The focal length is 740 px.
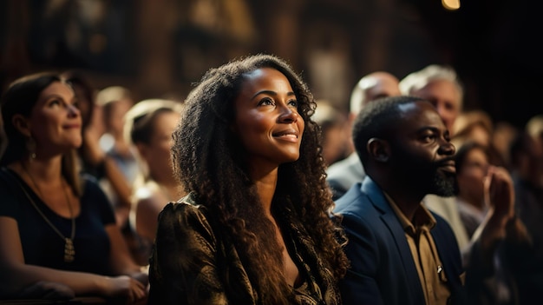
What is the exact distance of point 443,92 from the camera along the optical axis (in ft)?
15.9

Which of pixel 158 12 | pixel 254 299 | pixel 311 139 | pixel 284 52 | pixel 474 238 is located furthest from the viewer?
pixel 284 52

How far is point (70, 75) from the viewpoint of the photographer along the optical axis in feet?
17.3

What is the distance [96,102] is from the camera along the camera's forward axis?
692 cm

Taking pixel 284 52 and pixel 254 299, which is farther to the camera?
pixel 284 52

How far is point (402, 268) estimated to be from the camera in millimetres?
3129

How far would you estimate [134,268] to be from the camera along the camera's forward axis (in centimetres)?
375

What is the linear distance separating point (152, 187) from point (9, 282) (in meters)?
1.27

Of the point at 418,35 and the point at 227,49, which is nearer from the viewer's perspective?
the point at 227,49

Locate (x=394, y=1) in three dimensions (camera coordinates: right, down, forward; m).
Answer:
(2.56, -3.15, 15.52)

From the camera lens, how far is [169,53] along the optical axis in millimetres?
11156

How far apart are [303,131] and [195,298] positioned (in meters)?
0.87

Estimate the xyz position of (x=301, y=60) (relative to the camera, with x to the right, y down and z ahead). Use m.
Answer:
(0.56, -1.72, 13.88)

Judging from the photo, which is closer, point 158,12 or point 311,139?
point 311,139

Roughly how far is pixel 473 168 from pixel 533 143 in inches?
90.8

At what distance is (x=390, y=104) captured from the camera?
3502 mm

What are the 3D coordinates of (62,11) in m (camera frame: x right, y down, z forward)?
(-2.53, -1.71, 9.02)

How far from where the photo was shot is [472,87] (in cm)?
1058

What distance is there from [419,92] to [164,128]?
1699mm

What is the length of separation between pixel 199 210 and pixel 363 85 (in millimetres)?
2579

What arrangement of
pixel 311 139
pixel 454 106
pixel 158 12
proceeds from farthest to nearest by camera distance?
pixel 158 12 > pixel 454 106 > pixel 311 139

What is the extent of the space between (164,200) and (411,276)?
162cm

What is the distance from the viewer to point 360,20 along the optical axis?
15.4m
